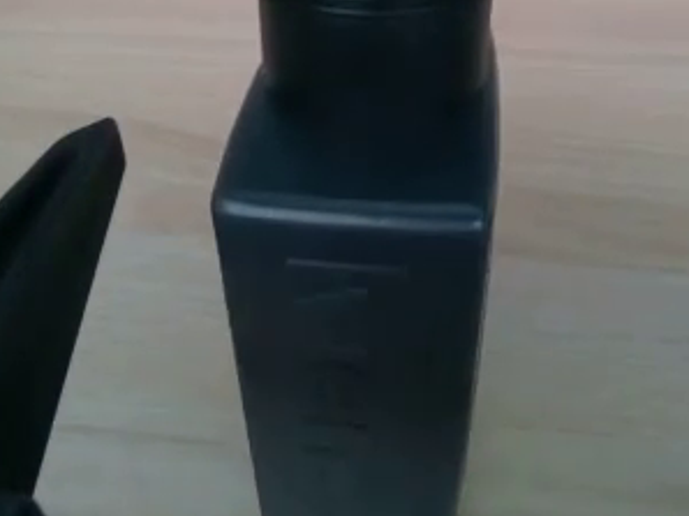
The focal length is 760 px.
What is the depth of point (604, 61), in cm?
32.2
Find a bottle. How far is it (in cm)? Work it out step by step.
Location: (368, 311)
Edge pixels: (222, 160), (494, 174)
Size in the image = sqrt((494 - 222)^2 + (174 - 160)^2) = 272 px
Real size: about 3.2 cm
Distance = focal length * real size / size in the image = 760 * 3.2 / 272 = 8.9 cm
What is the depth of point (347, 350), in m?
0.096
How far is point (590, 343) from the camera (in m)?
0.204
